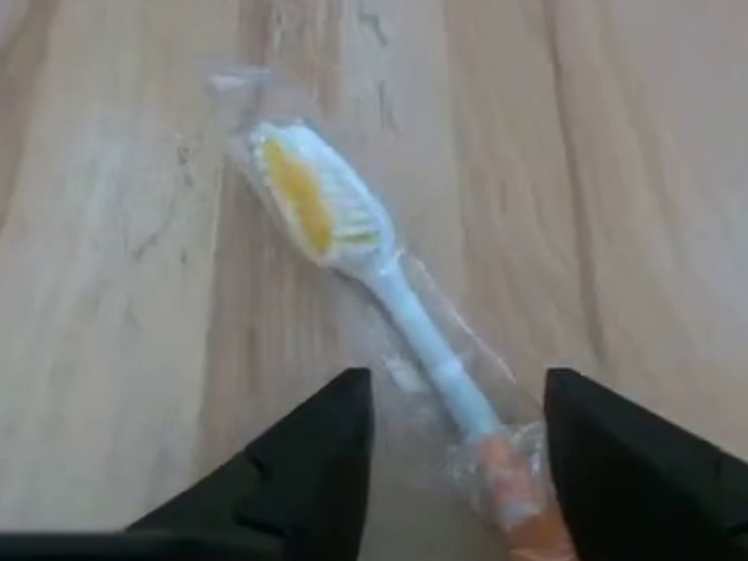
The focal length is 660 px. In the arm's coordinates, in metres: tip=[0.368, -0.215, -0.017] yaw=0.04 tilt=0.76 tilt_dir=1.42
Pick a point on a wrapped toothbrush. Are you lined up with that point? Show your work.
Wrapped toothbrush: pixel (386, 290)
Spot straight below the gripper: (451, 391)
Gap right in the picture ≈ -0.011 m
Gap up in the picture ≈ 0.014 m
Picture right, in the arm's axes = (cos(yaw), sin(yaw)) = (cos(0.04), sin(0.04)) = (0.999, 0.040)
Picture up, in the arm's axes = (-sin(yaw), cos(yaw)) = (-0.040, 0.999)
Move = gap right × picture right + gap up × picture up = -0.011 × (0.999, 0.040) + 0.014 × (-0.040, 0.999) = (-0.012, 0.014) m
Target = tip + move = (0.368, -0.215) + (-0.012, 0.014) = (0.356, -0.201) m
Length of the move = √((-0.012)² + 0.014²) = 0.018 m
Lined up (within 0.02 m)? 0.018 < 0.02, so yes
